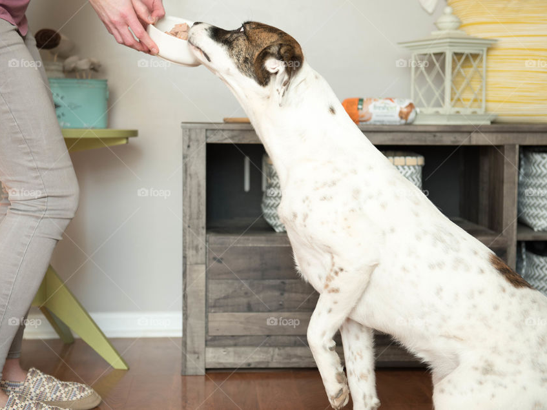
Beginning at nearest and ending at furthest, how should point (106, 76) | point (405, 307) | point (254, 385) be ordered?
point (405, 307), point (254, 385), point (106, 76)

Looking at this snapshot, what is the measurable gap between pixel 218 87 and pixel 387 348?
1378mm

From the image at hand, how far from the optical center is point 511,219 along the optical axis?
2.37 meters

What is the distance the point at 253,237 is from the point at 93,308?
3.20ft

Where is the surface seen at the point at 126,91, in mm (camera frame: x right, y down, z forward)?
(-676, -522, 2780)

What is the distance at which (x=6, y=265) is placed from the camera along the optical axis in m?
1.64

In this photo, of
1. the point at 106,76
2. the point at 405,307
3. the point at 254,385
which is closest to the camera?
the point at 405,307

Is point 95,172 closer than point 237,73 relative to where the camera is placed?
No

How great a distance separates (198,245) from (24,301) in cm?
77

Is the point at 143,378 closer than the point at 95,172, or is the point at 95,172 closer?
the point at 143,378

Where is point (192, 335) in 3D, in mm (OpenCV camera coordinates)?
(-314, 507, 2356)

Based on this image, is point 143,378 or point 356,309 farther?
point 143,378

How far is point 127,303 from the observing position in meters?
2.86

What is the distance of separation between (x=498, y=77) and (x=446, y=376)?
58.9 inches

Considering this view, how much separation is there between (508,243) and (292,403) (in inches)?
40.8

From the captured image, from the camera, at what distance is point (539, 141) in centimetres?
235

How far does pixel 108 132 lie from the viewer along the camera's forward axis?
2.27m

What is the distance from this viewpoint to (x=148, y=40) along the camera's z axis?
1843 millimetres

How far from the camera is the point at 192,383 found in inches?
90.1

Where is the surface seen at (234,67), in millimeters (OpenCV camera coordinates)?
(-106, -376, 1659)

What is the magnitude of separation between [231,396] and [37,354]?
947mm

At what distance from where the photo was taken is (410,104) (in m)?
2.38

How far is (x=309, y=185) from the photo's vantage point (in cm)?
162
